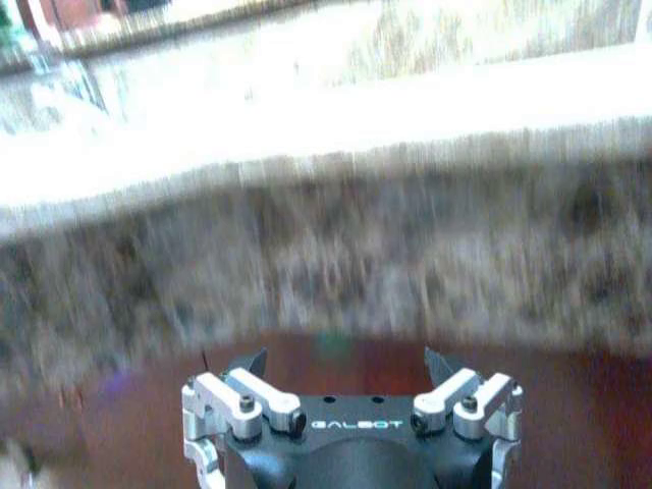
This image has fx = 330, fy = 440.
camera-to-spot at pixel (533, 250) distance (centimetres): 37.0
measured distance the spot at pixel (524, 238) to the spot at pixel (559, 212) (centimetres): 3.9
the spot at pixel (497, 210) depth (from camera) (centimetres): 37.0
